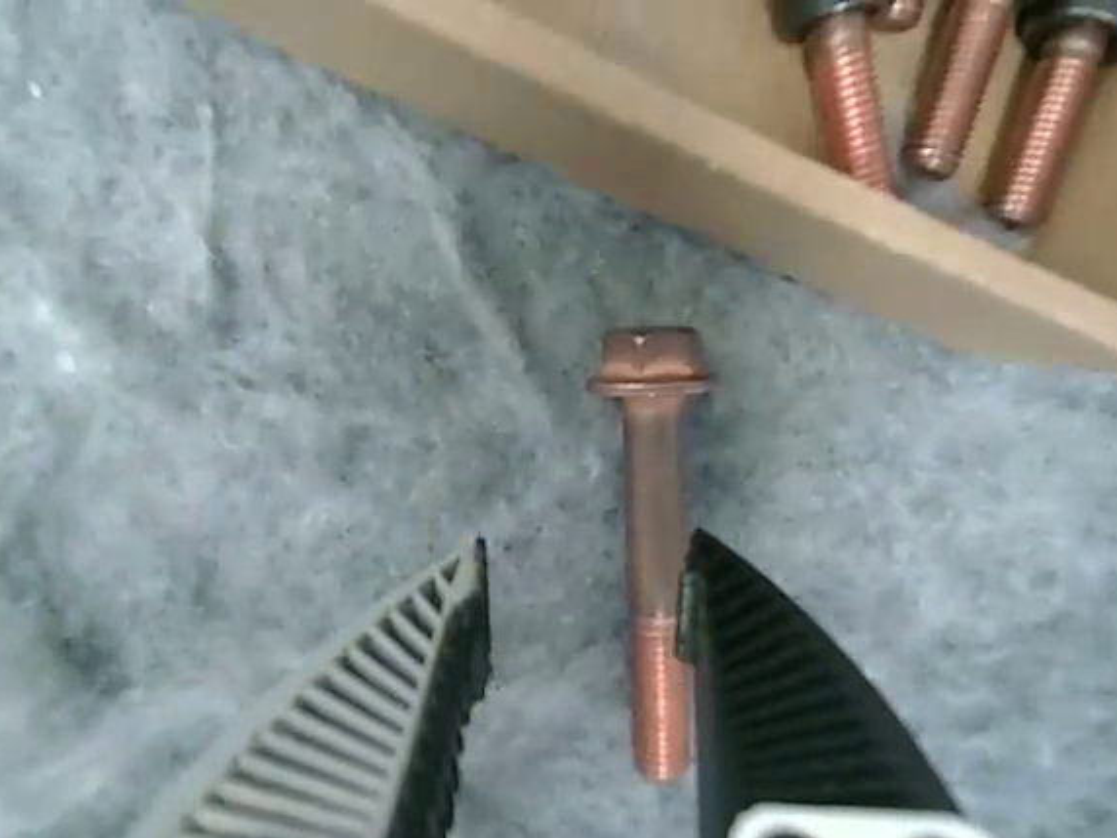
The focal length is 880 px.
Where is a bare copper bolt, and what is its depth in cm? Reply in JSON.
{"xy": [653, 555], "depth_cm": 14.0}
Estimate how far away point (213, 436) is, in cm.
13.8
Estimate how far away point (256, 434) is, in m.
0.139
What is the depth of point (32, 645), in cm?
13.6
